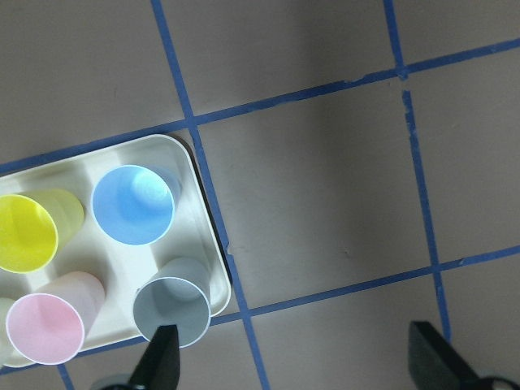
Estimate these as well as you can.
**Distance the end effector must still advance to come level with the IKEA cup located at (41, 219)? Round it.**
The IKEA cup located at (41, 219) is 10 inches ahead.

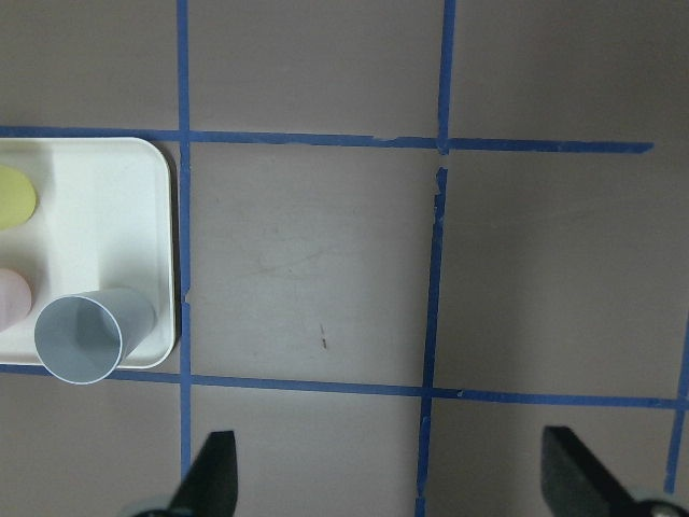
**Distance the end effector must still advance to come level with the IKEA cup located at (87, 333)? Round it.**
The IKEA cup located at (87, 333) is 12 inches ahead.

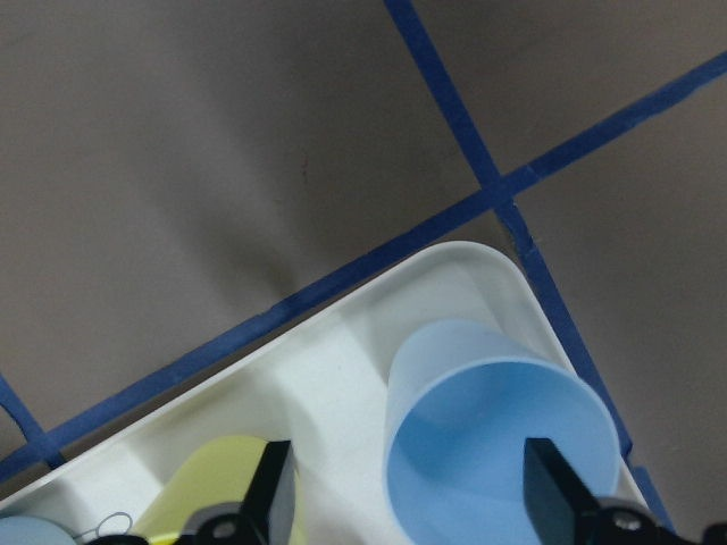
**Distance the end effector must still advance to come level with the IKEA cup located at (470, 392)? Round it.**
The IKEA cup located at (470, 392) is 3 inches ahead.

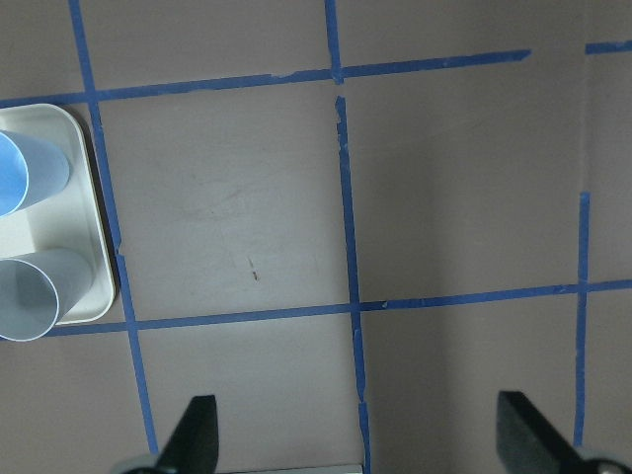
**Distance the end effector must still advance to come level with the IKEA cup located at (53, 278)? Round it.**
The IKEA cup located at (53, 278) is 9 inches ahead.

